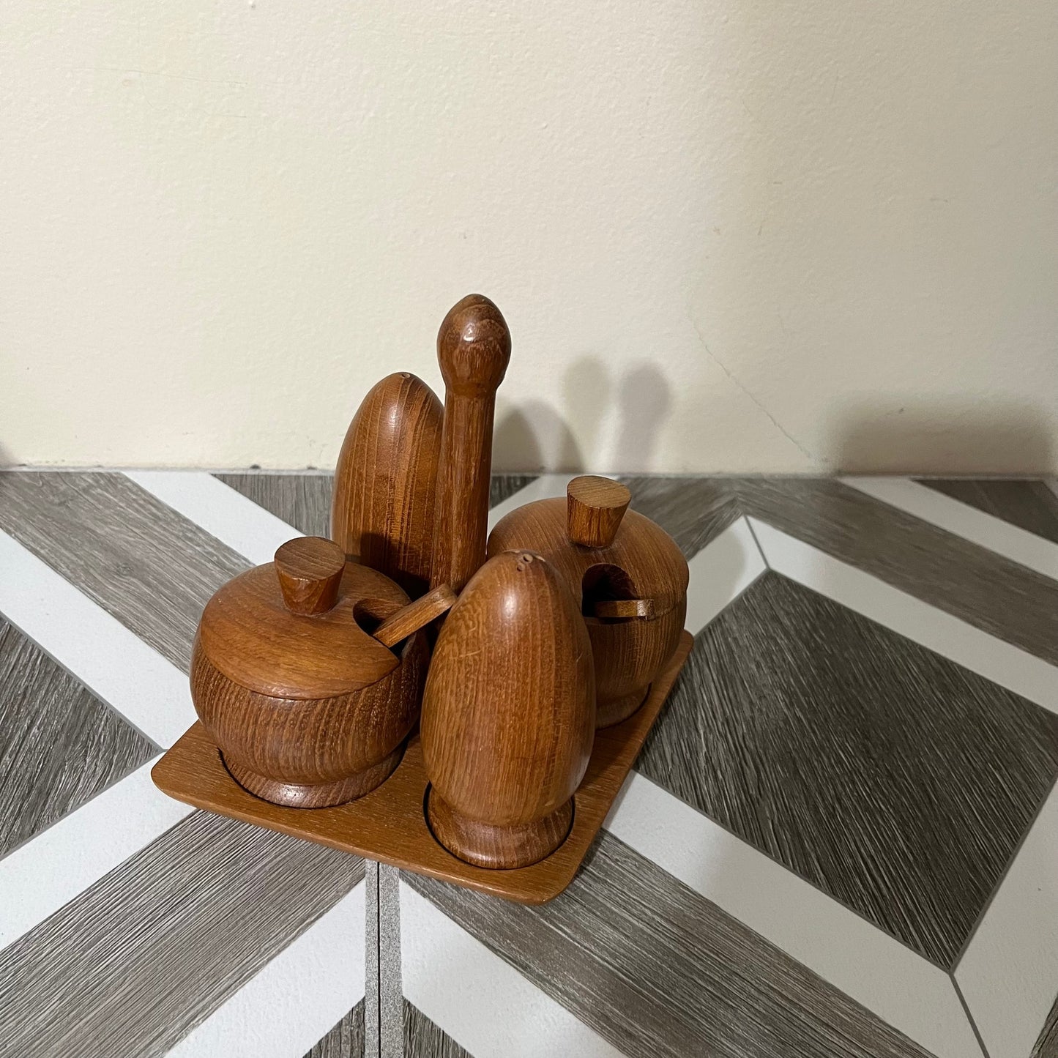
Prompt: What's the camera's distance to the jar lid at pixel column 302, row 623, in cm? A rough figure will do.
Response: About 47 cm from the camera.

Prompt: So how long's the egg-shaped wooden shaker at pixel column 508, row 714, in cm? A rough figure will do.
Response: I'd say 10 cm.

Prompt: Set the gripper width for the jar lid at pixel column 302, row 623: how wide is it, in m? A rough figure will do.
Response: It measures about 0.07 m.

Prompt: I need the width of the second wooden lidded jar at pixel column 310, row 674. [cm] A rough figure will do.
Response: I'd say 8 cm.

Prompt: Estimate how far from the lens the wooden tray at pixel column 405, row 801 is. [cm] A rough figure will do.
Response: Close to 51 cm.

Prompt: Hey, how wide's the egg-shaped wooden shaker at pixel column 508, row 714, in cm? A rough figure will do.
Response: Close to 5 cm.

